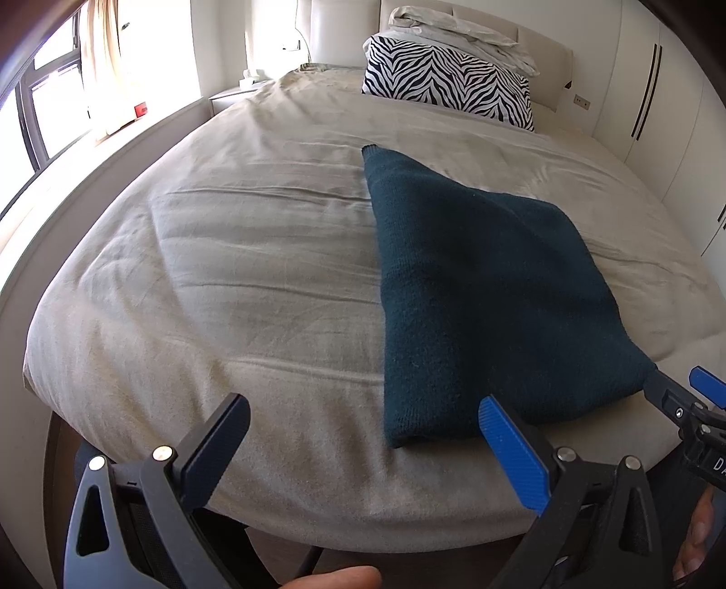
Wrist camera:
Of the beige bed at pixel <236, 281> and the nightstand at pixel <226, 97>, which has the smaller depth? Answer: The beige bed, by the look of it.
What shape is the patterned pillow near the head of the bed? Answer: The patterned pillow is roughly rectangular.
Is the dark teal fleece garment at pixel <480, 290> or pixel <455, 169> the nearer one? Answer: The closer one is the dark teal fleece garment at pixel <480, 290>.
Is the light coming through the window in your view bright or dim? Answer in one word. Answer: Bright
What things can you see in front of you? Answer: I can see a bed with pillows, a dark teal cloth item, a window with a curtain, white cupboards and gripper fingers.
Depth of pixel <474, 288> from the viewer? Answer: The depth is 15.7cm.
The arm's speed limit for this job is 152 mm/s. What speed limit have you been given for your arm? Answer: My arm's speed limit is 152 mm/s.
